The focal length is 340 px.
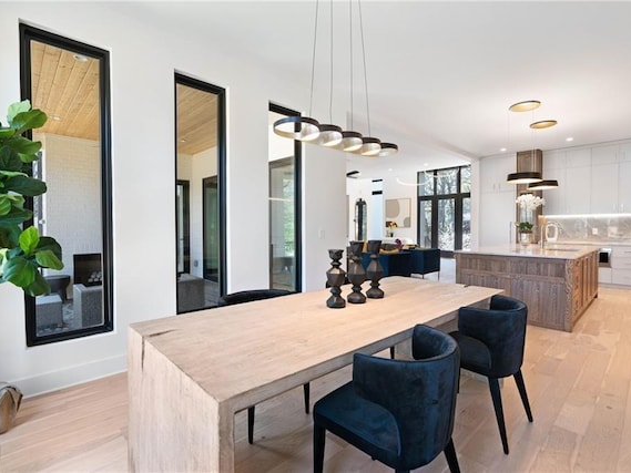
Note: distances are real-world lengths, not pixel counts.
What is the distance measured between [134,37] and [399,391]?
11.2ft

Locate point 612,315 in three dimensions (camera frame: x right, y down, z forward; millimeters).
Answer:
(4089, 1083, 4687)

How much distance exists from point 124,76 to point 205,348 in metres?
2.64

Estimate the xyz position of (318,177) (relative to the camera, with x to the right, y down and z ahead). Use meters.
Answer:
(0.04, -0.78, 4.53)

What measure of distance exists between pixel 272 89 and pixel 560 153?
706cm

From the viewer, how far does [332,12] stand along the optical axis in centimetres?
288

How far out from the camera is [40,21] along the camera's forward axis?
8.25ft

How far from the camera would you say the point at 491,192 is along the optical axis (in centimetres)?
862

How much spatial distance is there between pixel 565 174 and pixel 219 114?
25.3 feet

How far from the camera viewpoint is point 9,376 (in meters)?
2.43

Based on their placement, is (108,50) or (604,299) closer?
(108,50)

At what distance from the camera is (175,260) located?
3.23 meters

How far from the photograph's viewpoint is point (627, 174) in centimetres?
685

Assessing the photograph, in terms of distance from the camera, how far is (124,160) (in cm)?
289

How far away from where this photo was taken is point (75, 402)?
243 cm

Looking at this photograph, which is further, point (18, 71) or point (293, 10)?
point (293, 10)

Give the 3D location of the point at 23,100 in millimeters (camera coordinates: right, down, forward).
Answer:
(-2128, -995, 2507)

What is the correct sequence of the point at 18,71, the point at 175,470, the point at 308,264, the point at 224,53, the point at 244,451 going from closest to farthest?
the point at 175,470
the point at 244,451
the point at 18,71
the point at 224,53
the point at 308,264

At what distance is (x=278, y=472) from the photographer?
1.73m

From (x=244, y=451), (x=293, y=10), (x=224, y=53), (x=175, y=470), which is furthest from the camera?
(x=224, y=53)

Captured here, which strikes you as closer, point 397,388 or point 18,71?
point 397,388

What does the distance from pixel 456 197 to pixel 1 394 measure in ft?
35.8

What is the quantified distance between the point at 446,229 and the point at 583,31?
325 inches
